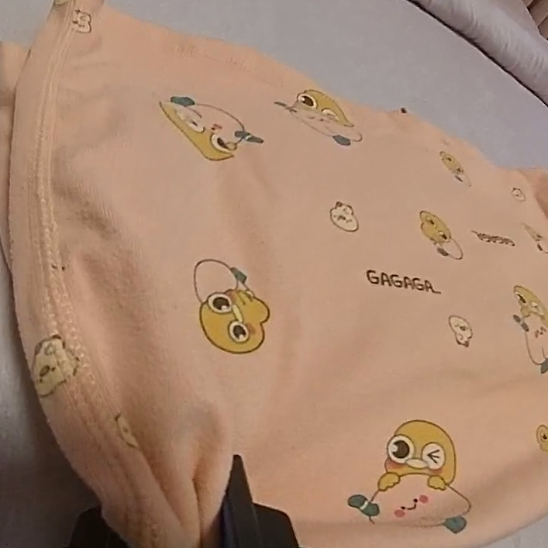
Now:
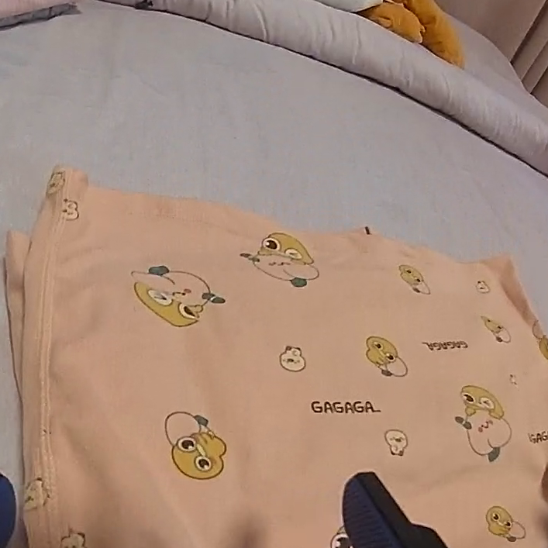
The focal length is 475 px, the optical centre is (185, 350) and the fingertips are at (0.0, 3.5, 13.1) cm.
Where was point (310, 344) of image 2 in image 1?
[361, 205]
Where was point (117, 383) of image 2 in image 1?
[139, 209]
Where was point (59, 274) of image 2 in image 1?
[65, 85]
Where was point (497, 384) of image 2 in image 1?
[543, 293]
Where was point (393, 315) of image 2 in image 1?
[440, 196]
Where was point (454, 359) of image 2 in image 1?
[503, 255]
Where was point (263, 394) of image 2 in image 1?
[312, 252]
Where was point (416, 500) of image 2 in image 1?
[474, 403]
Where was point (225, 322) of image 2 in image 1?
[265, 164]
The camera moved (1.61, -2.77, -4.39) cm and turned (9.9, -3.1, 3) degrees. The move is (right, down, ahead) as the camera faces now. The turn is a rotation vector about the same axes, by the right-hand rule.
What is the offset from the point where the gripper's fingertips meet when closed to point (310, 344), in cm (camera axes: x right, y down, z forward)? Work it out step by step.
In image 1: (361, 205)
Lens distortion: too large to triangulate
Depth ≈ 21.6 cm
Right of the camera = (x - centre x) * depth / focal length = (310 - 185) * 21.6 / 475 = 5.7 cm
Down from the camera = (y - centre y) * depth / focal length = (344 - 350) * 21.6 / 475 = -0.3 cm
Offset = (right, down, depth) - fingertips = (5.7, -0.3, 21.6) - (0.0, 3.5, 13.1) = (5.7, -3.8, 8.5) cm
If I closed now, would that point be between the fingertips? no
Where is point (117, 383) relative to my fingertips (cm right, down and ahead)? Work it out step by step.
In image 1: (139, 209)
Lens distortion: small
Corrected for the turn = (139, 209) rotated by (-9.9, 3.1, -3) degrees = (161, 297)
Parallax in y = 297 - 383 = -86 px
Pixels from centre = 297 - 350 = -53 px
Depth = (focal length * move down - pixels from centre * move ahead) / parallax = (475 * (-2.77) - (-53) * (-4.39)) / (-86) = (-1315.75 - 232.67) / (-86) = -1548.42 / (-86) = 18.0 cm
Right of the camera = (x - centre x) * depth / focal length = (117 - 185) * 18.0 / 475 = -2.6 cm
Down from the camera = (y - centre y) * depth / focal length = (383 - 350) * 18.0 / 475 = 1.3 cm
Offset = (right, down, depth) - fingertips = (-2.6, 1.3, 18.0) - (0.0, 3.5, 13.1) = (-2.6, -2.2, 4.9) cm
If I closed now, would that point be between the fingertips? no
